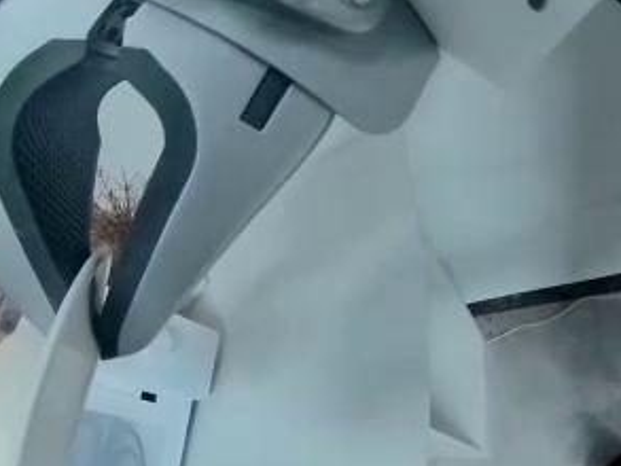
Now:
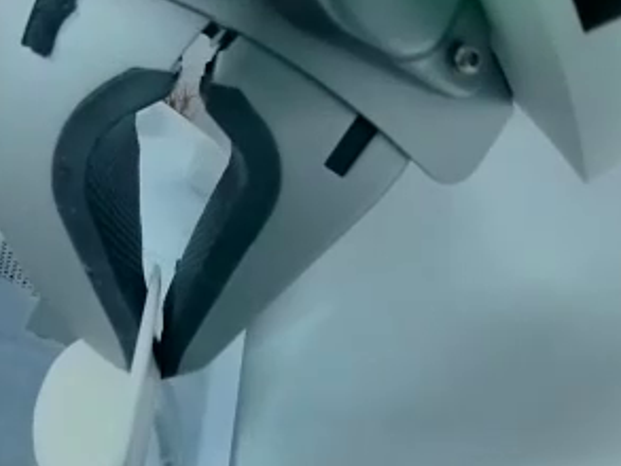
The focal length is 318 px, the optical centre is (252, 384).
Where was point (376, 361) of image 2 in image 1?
[243, 465]
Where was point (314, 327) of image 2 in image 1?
[222, 432]
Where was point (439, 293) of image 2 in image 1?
[278, 435]
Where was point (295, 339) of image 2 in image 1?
[213, 436]
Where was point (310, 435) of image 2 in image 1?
out of view
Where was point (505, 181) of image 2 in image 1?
[337, 361]
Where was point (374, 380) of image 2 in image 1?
out of view
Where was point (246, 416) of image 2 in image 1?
out of view
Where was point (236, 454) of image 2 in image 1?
out of view
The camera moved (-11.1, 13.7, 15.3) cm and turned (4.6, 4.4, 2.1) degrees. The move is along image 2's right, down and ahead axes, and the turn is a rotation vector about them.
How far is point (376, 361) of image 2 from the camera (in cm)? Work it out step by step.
Same point in image 1: (243, 465)
Lens distortion: small
With the camera's turn undone = (243, 465) rotated by (-4.6, -4.4, -2.1) degrees = (221, 494)
Parallax in x = 221 − 376 = -155 px
Pixels from centre = 221 − 252 = -31 px
Depth = (focal length × move right − pixels from centre × move ahead) ÷ parallax = (318 × (-11.1) − (-31) × 15.3) ÷ (-155) = (-3529.8 − (-474.3)) ÷ (-155) = -3055.5 ÷ (-155) = 19.7 cm
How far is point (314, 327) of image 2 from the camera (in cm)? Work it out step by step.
Same point in image 1: (222, 432)
Lens distortion: small
With the camera's turn undone = (222, 432) rotated by (-4.6, -4.4, -2.1) degrees = (199, 461)
Parallax in y = 461 − 327 = 134 px
Pixels from centre = 461 − 384 = 77 px
Depth = (focal length × move down − pixels from centre × move ahead) ÷ parallax = (318 × 13.7 − 77 × 15.3) ÷ 134 = (4356.6 − 1178.1) ÷ 134 = 3178.5 ÷ 134 = 23.7 cm
